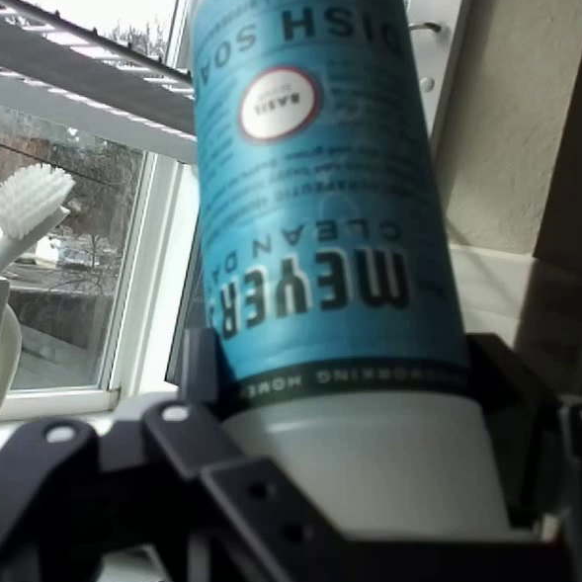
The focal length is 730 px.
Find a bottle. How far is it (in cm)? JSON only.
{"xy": [327, 267], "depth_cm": 14.1}
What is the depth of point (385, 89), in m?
0.160
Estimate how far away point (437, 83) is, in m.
0.670
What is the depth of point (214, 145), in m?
0.167
